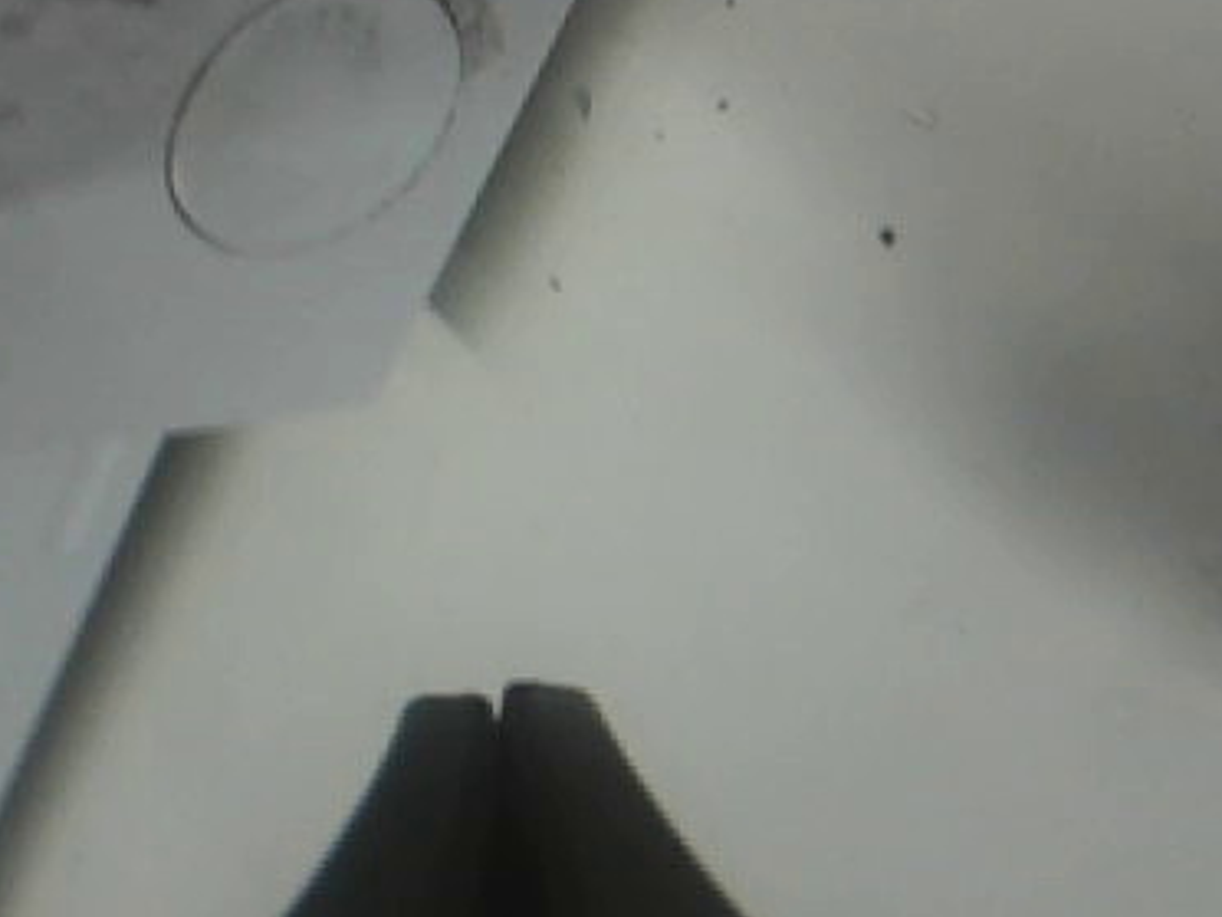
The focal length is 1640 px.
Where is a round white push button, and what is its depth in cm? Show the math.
Location: (313, 113)
Edge pixels: (178, 205), (451, 23)
Span in the image = √((451 − 178)² + (205 − 23)²) = 328 px
Real span ≈ 3.4 cm
Distance from the camera = focal length × real span ÷ span in the image = 1640 × 3.4 ÷ 328 = 17.0 cm
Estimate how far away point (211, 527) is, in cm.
27.7
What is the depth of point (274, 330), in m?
0.19
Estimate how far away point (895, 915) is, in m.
0.18
